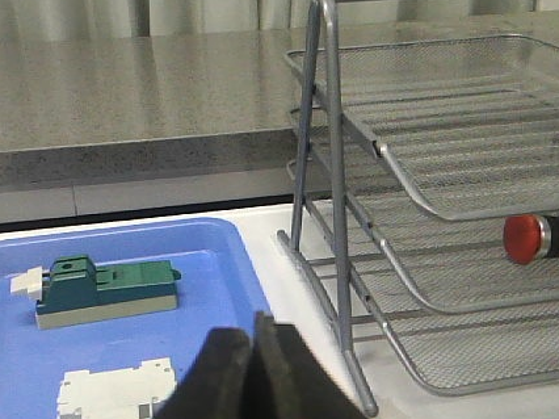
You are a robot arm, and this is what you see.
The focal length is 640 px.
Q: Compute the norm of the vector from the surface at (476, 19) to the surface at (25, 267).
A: 1009 mm
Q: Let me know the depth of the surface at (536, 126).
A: 531 mm
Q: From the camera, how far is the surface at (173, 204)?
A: 748 mm
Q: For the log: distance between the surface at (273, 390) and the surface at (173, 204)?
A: 668 mm
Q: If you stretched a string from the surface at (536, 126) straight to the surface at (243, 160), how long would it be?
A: 323 mm
